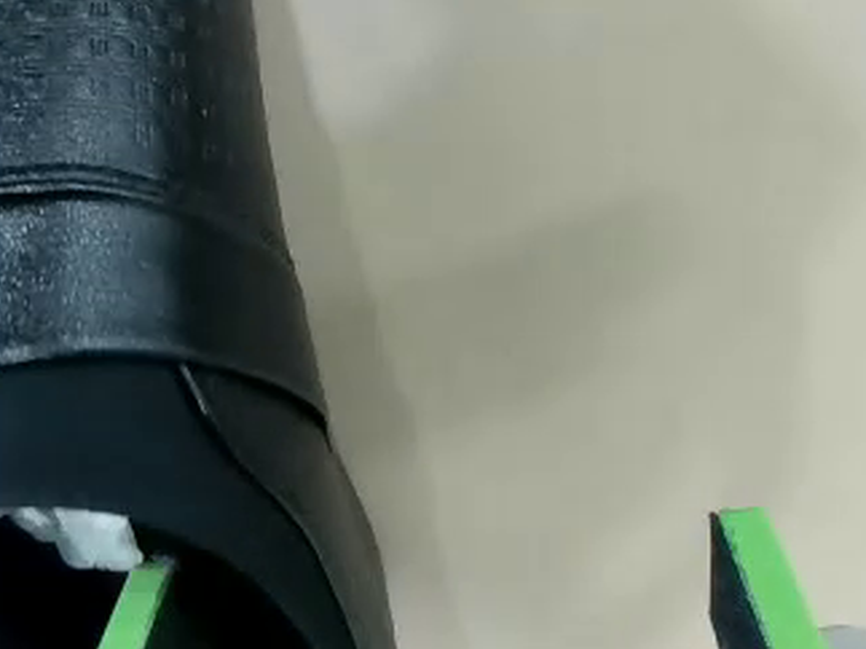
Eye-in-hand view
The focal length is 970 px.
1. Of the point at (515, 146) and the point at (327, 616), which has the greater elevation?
The point at (327, 616).
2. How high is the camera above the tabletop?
7.7 inches.
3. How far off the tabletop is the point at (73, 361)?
3.4 inches.
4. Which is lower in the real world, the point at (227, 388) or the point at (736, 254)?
The point at (736, 254).
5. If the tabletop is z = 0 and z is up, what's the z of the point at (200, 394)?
3.3 inches.
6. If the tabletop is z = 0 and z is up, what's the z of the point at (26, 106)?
2.6 inches.
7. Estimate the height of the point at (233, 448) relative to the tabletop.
3.4 inches.
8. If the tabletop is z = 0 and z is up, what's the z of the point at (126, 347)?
3.3 inches.
